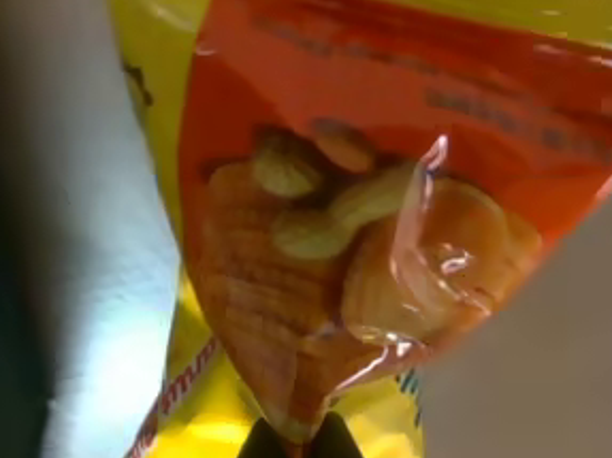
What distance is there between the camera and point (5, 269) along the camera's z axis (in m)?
0.171

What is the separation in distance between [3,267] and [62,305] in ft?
0.061

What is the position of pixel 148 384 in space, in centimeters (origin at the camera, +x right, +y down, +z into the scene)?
(-4.4, 4.4, 19.4)

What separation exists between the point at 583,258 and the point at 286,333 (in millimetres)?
140

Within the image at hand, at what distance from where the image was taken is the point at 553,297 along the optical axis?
0.663 ft

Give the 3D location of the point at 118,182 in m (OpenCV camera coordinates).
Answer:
(-0.046, -0.011, 0.167)

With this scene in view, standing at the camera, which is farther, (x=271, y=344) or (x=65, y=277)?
(x=65, y=277)

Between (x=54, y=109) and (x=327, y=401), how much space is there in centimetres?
10.7

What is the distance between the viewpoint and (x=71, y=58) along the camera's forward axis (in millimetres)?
153

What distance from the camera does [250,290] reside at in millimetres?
85

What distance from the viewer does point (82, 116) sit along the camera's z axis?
15.9 cm

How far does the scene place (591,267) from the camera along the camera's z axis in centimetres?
20.0

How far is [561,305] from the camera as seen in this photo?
0.204 meters

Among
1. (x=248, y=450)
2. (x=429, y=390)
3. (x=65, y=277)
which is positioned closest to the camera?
(x=248, y=450)

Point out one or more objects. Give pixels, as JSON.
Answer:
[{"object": "nut packet", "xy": [401, 197]}]

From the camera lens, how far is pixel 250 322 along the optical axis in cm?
8.4

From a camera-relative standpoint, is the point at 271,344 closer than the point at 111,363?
Yes
